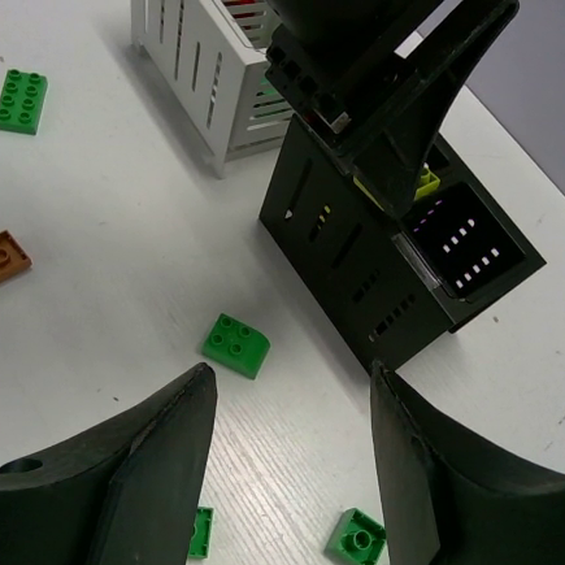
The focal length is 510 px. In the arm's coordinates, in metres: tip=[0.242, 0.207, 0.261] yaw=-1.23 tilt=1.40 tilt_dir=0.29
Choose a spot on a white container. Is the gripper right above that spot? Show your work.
White container: at (207, 44)
Where the gripper would land: (200, 503)
Gap right in the picture ≈ -0.045 m
Gap up in the picture ≈ 0.326 m
Picture right, in the arm's axes = (cos(yaw), sin(yaw)) = (cos(-1.23), sin(-1.23)) = (0.334, -0.942)
Picture up, in the arm's axes = (-sin(yaw), cos(yaw)) = (0.942, 0.334)
Move = gap right × picture right + gap up × picture up = -0.045 × (0.334, -0.942) + 0.326 × (0.942, 0.334) = (0.292, 0.151) m
Target = tip + move = (0.242, 0.207) + (0.292, 0.151) = (0.534, 0.358) m
Length of the move = √(0.292² + 0.151²) = 0.329 m
Lined up (within 0.02 m)? 0.329 ≥ 0.02, so no
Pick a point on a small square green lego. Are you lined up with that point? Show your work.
Small square green lego: at (239, 347)
Where the gripper would land: (200, 503)
Gap right in the picture ≈ 0.016 m
Gap up in the picture ≈ 0.113 m
Picture right, in the arm's axes = (cos(yaw), sin(yaw)) = (cos(-1.23), sin(-1.23)) = (0.334, -0.942)
Picture up, in the arm's axes = (-sin(yaw), cos(yaw)) = (0.942, 0.334)
Move = gap right × picture right + gap up × picture up = 0.016 × (0.334, -0.942) + 0.113 × (0.942, 0.334) = (0.112, 0.023) m
Target = tip + move = (0.242, 0.207) + (0.112, 0.023) = (0.354, 0.230) m
Length of the move = √(0.112² + 0.023²) = 0.114 m
Lined up (within 0.02 m)? 0.114 ≥ 0.02, so no
